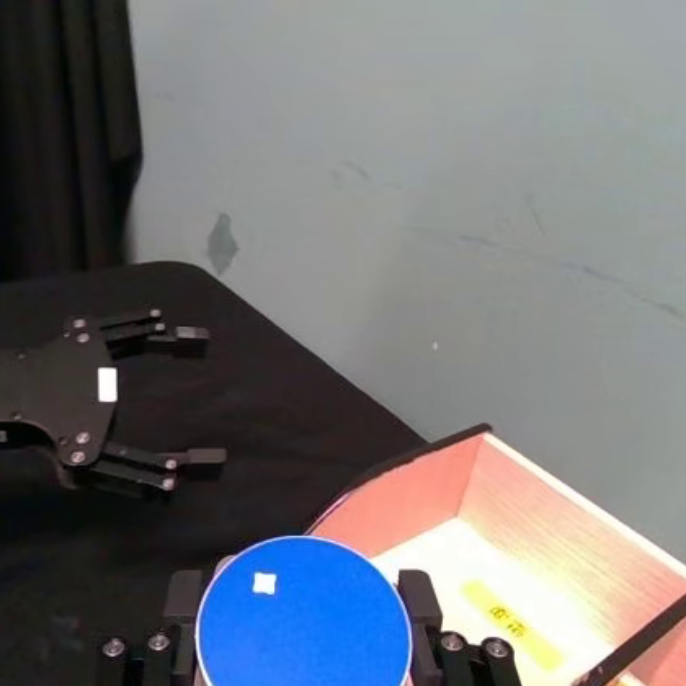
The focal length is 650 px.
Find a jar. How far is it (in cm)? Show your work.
Position in the image: (304, 629)
Endpoints: (196, 633), (410, 629)
Size in pixels = sqrt((410 - 196)**2 + (633 - 629)**2) = 214 px
True size ~ 4.6 cm
Distance = focal length * true size / size in pixels = 650 * 4.6 / 214 = 14.0 cm
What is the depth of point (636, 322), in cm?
37.1
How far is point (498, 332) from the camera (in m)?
0.456
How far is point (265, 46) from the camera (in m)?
0.599
